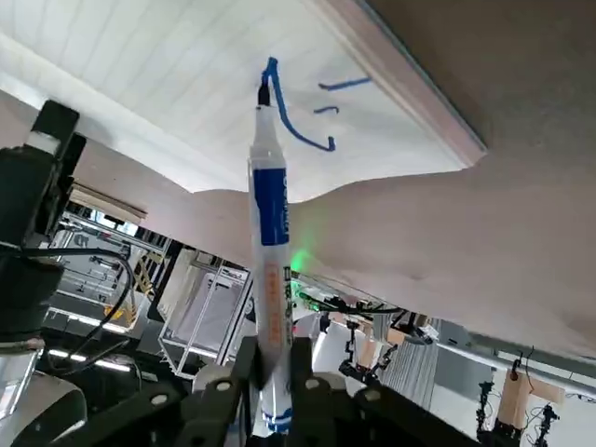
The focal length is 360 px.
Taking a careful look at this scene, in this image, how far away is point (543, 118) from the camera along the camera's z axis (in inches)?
4.32

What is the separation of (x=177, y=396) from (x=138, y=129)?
0.17m

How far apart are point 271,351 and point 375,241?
0.21 metres

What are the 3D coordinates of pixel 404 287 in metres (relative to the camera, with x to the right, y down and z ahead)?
(0.143, 0.084, 0.487)

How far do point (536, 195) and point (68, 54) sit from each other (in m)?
0.21

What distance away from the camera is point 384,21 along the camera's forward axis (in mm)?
95

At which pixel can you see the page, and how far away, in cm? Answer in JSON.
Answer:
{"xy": [186, 84], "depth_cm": 14.4}

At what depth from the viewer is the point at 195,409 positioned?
0.10 metres

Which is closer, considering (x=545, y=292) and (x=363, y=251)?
(x=545, y=292)

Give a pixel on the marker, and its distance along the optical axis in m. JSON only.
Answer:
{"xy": [268, 214], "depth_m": 0.124}

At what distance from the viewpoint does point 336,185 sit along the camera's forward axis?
19.1cm

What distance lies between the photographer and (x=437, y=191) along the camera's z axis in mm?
183

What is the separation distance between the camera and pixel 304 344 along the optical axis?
0.457ft

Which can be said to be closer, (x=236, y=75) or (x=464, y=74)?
(x=464, y=74)

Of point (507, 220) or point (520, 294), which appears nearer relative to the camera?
point (507, 220)

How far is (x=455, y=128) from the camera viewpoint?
0.399 feet

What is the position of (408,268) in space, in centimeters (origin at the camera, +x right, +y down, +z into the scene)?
(11.5, 4.6, 37.8)

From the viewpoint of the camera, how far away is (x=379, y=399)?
9.8 centimetres

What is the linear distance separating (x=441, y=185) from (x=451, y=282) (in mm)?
222
